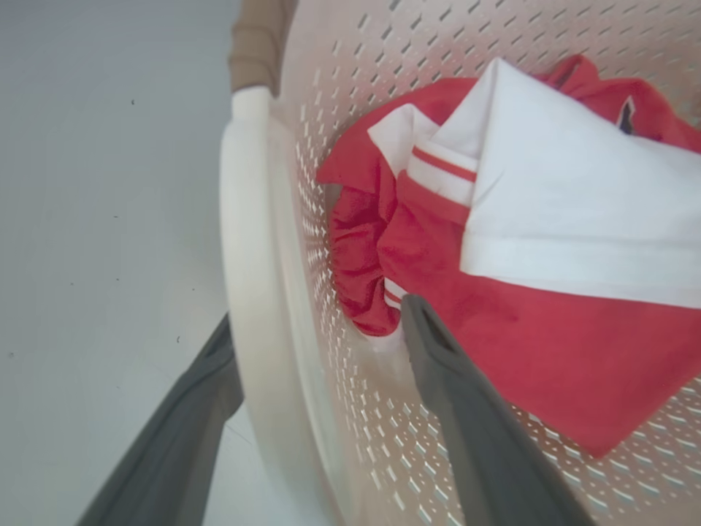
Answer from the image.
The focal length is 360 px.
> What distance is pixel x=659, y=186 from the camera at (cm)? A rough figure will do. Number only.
13
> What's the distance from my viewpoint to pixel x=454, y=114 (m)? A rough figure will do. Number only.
0.14
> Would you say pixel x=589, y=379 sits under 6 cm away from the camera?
No.
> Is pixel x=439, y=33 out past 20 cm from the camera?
No.
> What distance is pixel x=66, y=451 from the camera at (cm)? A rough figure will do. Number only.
21
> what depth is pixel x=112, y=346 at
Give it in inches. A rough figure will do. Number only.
8
